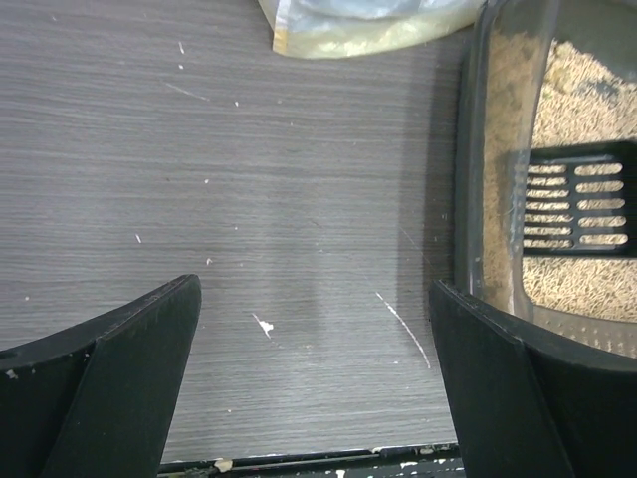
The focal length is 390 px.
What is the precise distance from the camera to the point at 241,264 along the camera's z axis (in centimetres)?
31.4

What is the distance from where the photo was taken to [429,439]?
1.060 feet

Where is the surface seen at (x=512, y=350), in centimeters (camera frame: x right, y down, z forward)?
(4.3, 2.4, 8.6)

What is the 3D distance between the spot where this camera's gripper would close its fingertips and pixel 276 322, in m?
0.17

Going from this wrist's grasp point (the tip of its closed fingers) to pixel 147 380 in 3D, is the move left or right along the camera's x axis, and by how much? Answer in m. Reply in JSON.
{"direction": "left", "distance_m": 0.043}

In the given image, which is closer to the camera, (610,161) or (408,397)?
(408,397)

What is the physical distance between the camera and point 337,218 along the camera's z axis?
0.33m

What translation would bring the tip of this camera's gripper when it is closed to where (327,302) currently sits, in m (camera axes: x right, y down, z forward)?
(0.010, 0.034, 0.173)

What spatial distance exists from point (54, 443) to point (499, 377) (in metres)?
0.09

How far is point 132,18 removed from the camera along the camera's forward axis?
32.4 centimetres

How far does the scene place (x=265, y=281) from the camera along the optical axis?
316mm

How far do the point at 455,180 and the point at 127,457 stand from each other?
11.95 inches

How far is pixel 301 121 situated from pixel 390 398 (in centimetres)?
24.7

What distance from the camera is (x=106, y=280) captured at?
0.966ft

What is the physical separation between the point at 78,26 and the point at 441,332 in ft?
1.20

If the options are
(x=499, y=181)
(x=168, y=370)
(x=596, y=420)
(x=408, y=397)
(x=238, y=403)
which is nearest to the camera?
(x=596, y=420)

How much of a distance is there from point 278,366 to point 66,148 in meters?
0.24

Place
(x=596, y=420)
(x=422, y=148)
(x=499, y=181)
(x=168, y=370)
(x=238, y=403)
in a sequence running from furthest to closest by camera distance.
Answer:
(x=422, y=148) → (x=238, y=403) → (x=499, y=181) → (x=168, y=370) → (x=596, y=420)

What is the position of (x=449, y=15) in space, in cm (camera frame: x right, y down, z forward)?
(12.4, -21.4, 36.6)

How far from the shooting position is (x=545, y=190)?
354mm

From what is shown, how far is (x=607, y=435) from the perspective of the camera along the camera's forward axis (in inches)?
2.37

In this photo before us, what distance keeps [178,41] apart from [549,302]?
39.4 centimetres

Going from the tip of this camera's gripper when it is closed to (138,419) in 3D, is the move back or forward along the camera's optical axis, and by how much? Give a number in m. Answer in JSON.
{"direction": "back", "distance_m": 0.052}

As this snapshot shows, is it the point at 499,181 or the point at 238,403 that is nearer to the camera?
the point at 499,181

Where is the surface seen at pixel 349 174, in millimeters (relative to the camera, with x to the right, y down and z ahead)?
(27, -58, 341)

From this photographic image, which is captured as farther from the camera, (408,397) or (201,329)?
(408,397)

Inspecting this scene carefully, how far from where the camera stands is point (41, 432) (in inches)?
2.52
